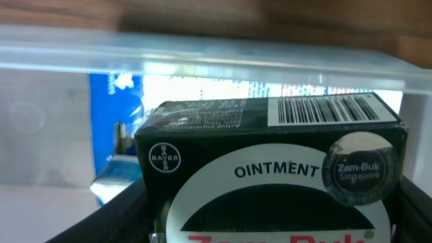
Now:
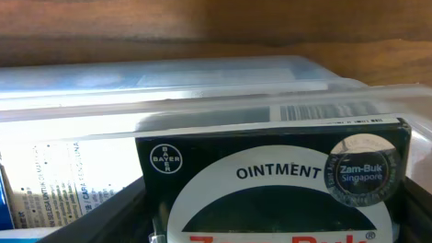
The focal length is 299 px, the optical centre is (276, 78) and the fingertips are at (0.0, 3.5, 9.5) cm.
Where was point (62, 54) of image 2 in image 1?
[182, 24]
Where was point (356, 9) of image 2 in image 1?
out of view
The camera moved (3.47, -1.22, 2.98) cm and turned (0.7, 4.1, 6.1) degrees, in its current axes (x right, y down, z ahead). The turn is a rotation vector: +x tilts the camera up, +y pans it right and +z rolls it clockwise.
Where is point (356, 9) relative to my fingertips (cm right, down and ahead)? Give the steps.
In image 1: out of view, so can't triangulate
Estimated depth: about 15.9 cm
Right of the camera = (x - centre x) * depth / focal length = (356 - 276) * 15.9 / 299 = 4.3 cm
Down from the camera = (y - centre y) * depth / focal length = (9 - 78) * 15.9 / 299 = -3.7 cm
From the fingertips = (right, down, depth) - fingertips = (4.3, -3.7, 15.9) - (0.0, 3.5, 9.5) = (4.3, -7.2, 6.4) cm
Between the fingers? no
